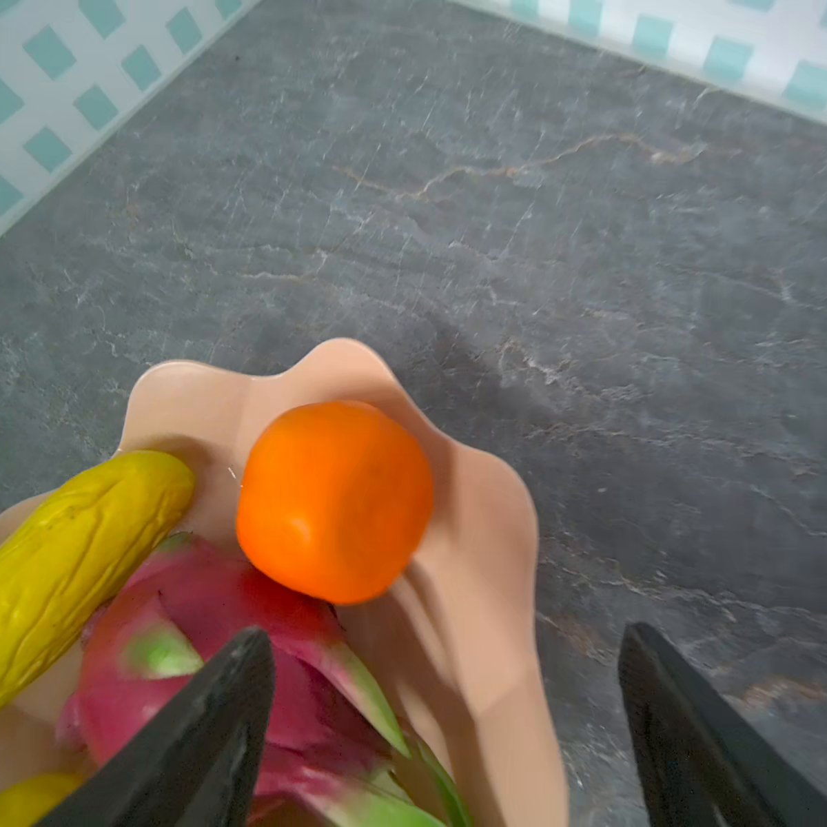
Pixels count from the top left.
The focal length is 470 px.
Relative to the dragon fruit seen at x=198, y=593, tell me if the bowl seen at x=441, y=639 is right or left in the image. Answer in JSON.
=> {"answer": "right"}
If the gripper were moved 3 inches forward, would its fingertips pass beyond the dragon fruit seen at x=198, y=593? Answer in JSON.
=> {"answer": true}
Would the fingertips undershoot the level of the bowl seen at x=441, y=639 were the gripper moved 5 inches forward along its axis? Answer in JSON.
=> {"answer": false}
